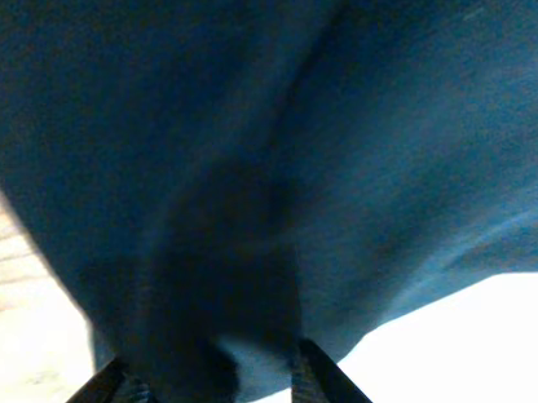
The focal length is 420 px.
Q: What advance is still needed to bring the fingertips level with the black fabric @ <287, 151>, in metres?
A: 0.05
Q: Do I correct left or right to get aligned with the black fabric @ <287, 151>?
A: right
